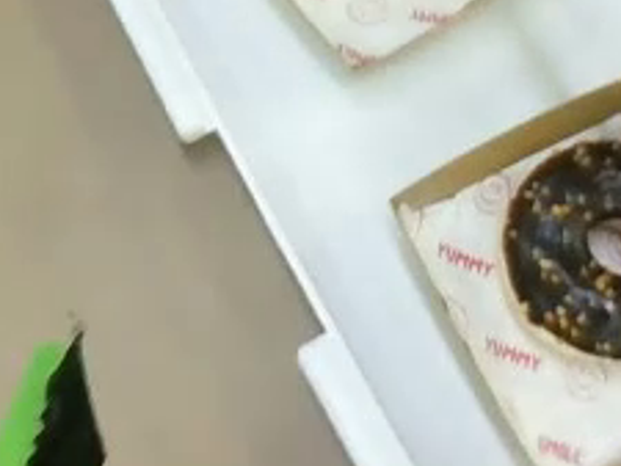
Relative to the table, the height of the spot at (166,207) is 0 millimeters.
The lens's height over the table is 408 millimeters.
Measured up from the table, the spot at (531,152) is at 17 millimeters.
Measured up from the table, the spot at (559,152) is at 30 millimeters.
